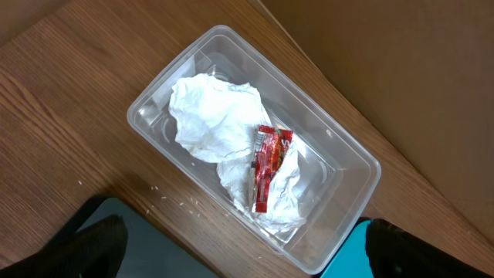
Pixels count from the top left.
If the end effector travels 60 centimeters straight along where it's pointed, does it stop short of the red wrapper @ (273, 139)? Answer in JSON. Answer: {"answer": false}
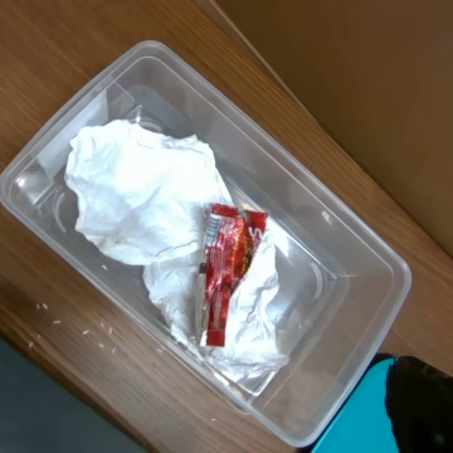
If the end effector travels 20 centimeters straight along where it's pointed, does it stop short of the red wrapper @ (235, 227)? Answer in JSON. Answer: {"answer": true}
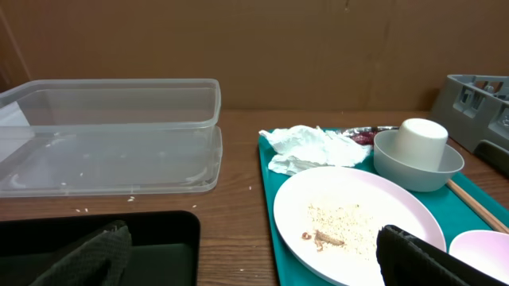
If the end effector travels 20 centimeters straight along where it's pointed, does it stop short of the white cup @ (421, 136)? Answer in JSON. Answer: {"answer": true}
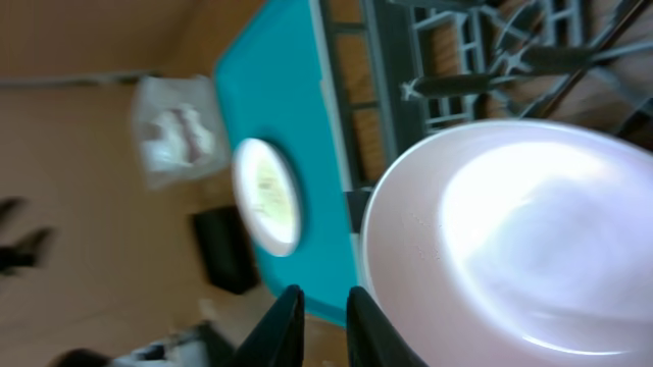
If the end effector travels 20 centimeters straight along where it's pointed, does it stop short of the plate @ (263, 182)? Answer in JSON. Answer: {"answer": true}
